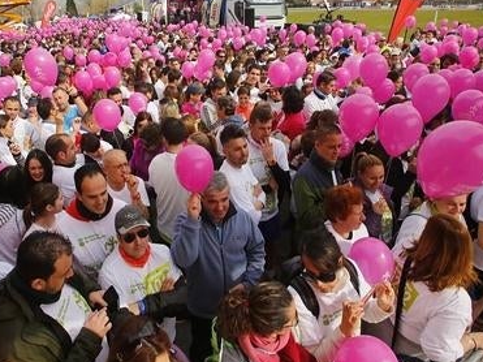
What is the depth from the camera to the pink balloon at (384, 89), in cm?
619.1
